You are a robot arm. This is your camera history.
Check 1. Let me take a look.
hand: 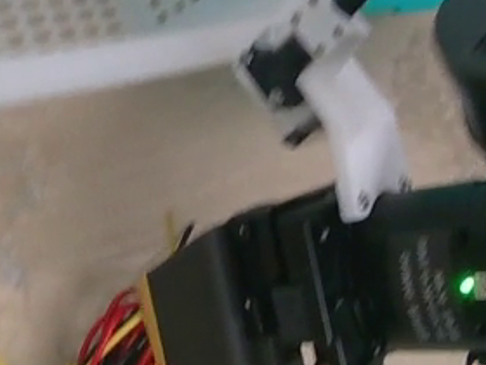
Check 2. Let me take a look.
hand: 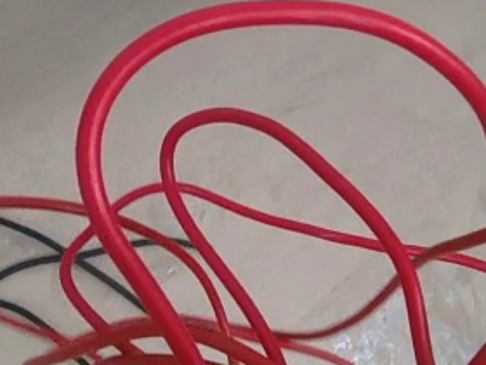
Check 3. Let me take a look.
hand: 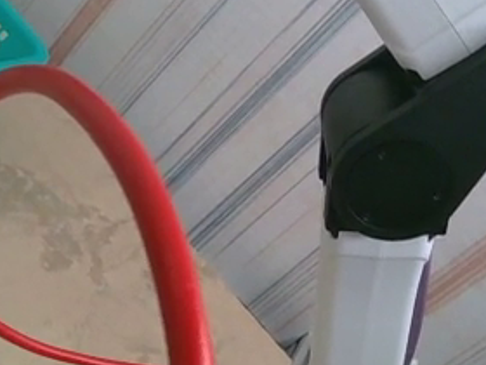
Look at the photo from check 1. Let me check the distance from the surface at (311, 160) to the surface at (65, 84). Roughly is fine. approx. 25 centimeters
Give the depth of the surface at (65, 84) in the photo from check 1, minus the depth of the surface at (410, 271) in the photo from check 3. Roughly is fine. -14 centimeters
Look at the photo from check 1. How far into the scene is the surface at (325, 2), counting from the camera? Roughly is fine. approx. 22 centimeters
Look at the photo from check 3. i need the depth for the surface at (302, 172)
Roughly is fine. approx. 80 centimeters
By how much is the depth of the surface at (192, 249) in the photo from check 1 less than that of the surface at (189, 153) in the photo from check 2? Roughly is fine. 11 centimeters
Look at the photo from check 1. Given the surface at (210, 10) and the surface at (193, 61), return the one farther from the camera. the surface at (210, 10)
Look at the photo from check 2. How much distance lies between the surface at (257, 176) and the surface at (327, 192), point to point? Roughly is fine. approx. 4 centimeters
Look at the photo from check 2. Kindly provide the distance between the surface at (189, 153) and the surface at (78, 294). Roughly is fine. approx. 9 centimeters
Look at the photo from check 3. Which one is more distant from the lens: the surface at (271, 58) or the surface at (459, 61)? the surface at (271, 58)
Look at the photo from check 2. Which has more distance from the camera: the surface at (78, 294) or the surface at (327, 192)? the surface at (327, 192)
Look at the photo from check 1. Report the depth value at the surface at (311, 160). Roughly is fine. approx. 46 centimeters
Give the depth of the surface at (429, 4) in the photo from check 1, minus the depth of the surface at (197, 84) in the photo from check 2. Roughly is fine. 6 centimeters
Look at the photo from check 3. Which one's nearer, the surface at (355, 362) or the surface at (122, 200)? the surface at (355, 362)
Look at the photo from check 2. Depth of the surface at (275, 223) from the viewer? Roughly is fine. approx. 35 centimeters
